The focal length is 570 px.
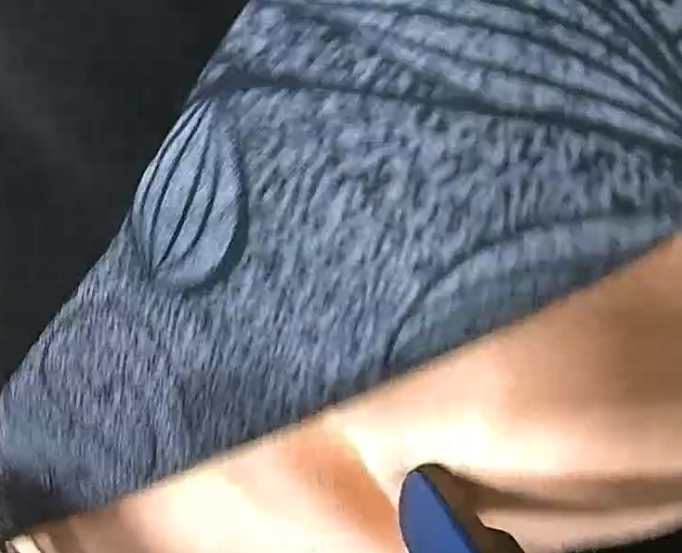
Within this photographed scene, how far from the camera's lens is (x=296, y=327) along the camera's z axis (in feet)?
0.268

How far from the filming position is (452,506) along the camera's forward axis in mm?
97

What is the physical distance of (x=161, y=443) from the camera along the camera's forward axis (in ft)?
0.387

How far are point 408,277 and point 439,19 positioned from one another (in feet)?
0.099

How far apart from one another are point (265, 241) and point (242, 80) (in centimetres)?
2.2

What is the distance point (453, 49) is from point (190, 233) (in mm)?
48

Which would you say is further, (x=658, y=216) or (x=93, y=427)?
(x=93, y=427)

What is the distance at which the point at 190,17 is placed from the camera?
6.7 centimetres

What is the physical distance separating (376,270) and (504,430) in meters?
0.039

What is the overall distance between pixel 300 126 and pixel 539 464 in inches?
2.72

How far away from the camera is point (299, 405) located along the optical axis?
0.092m

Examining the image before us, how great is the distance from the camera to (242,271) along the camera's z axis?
3.21 inches

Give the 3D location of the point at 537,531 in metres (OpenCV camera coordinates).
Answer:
(0.044, 0.051, 0.108)

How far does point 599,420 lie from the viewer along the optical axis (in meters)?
0.081

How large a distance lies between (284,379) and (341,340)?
15mm

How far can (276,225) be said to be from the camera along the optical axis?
0.074 metres

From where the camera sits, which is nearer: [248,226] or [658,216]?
[658,216]

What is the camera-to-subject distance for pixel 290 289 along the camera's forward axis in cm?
7.8

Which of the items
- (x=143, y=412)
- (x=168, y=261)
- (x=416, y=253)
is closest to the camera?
(x=416, y=253)

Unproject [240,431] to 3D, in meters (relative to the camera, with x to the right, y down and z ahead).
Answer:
(-0.018, 0.029, 0.102)

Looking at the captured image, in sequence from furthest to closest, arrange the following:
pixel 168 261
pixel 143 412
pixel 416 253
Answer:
pixel 143 412, pixel 168 261, pixel 416 253

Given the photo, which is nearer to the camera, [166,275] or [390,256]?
[390,256]

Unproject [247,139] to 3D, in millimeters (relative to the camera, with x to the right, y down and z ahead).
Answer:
(-11, -17, 69)
